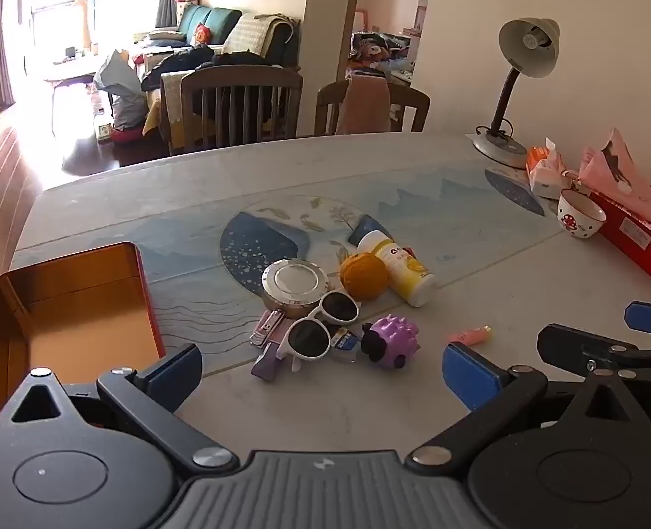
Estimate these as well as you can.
Check whether the distance from the camera to the point at (477, 378) is below 2.6 in. True or false?
=> false
how far is the mushroom-print bowl at (579, 214) from the point at (62, 35) in real life
Use inches. Leave out the unit.
=> 196.1
Work out how far the round silver tin at (296, 285) is from the camera's viewpoint. Use inches. Leave out the unit.
=> 16.3
Camera distance of the desk lamp at (503, 101) (inches)? Leave out the unit.
=> 33.6
What's the distance to the purple spiky toy at (391, 341) from the camera position (inches)? Leave out the unit.
=> 13.5
How far would I have to move to get from the round silver tin at (296, 285) to the purple spiky toy at (391, 341) in a straight line (inches)? Leave out the unit.
=> 5.1
